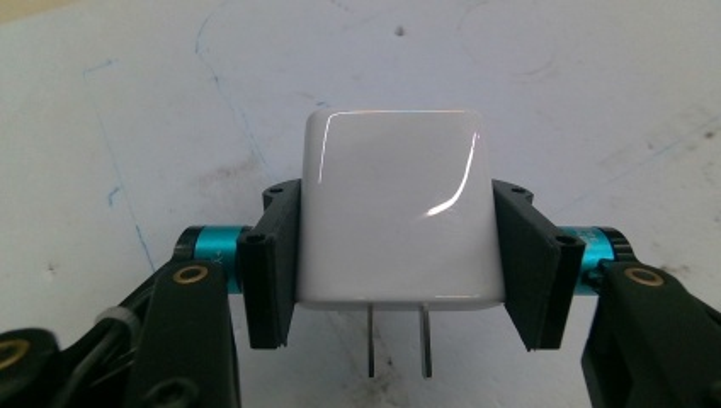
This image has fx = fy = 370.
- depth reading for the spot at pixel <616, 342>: 6.5 centimeters
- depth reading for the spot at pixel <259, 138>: 16.1 centimeters
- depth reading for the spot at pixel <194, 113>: 16.5 centimeters
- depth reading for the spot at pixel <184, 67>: 17.5 centimeters
